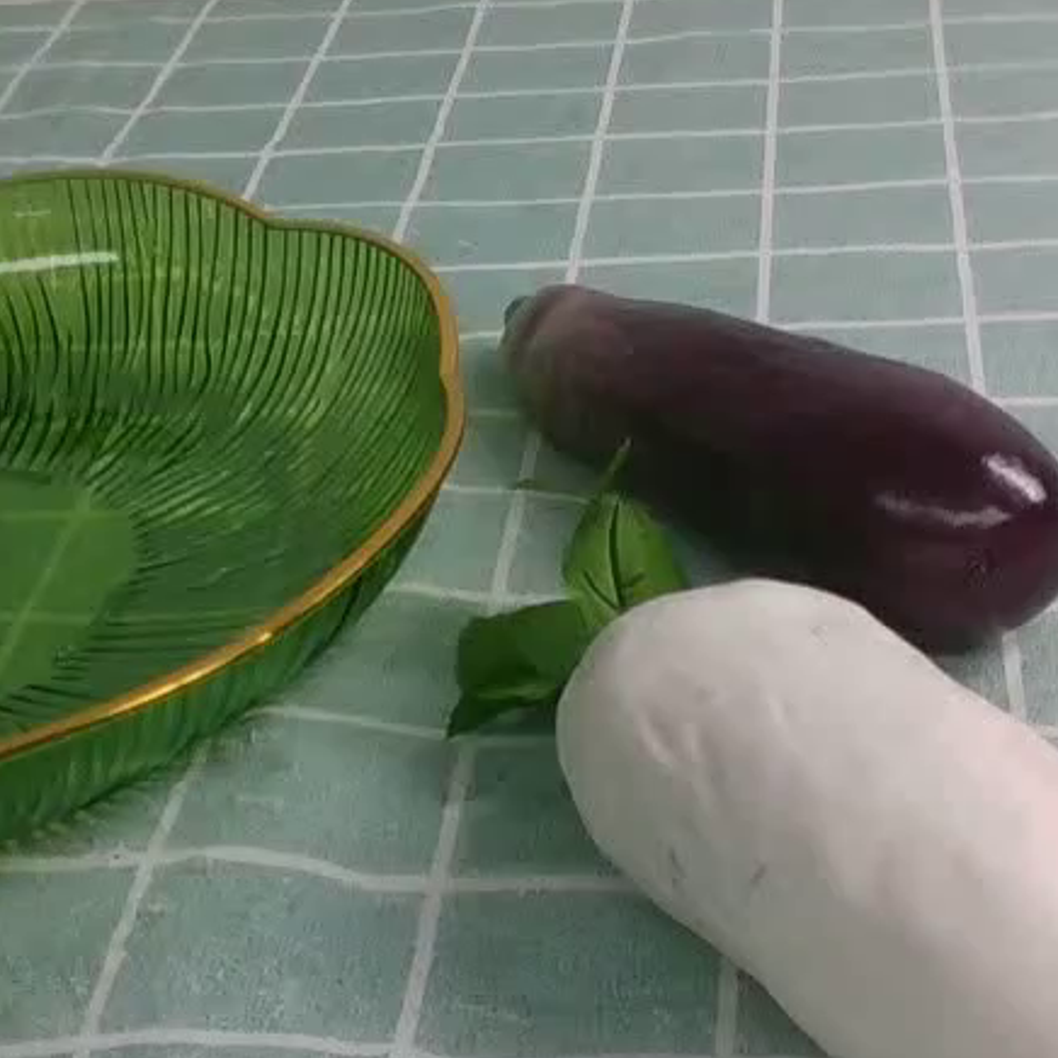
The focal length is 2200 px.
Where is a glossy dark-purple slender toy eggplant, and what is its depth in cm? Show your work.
Pixel: (828, 459)
Edge pixels: (735, 560), (835, 344)
Apparent span = sqrt((835 - 735)^2 + (560 - 344)^2) = 238 px
Physical span: about 4.4 cm
Distance from the camera = focal length * physical span / apparent span = 2200 * 4.4 / 238 = 40.7 cm
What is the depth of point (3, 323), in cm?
50.6
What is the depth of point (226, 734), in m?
0.39
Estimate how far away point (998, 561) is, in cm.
37.6
